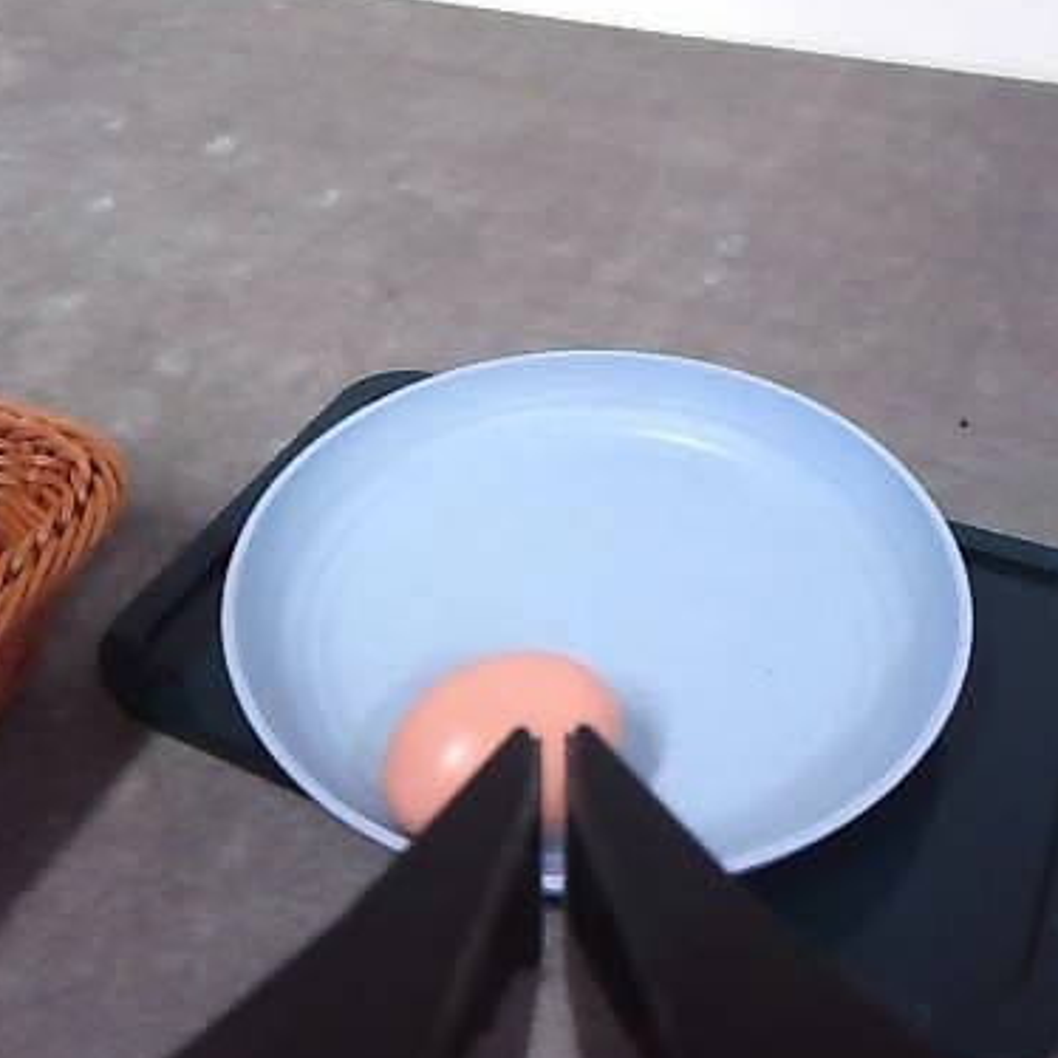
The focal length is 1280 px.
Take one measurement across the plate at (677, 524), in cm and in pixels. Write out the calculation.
Real size ≈ 19.4 cm
Opposite edges: (226, 580), (968, 630)
Apparent size = √((968 − 226)² + (630 − 580)²) = 744 px
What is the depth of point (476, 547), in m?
0.39
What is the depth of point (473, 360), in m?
0.48
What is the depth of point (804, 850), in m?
0.31
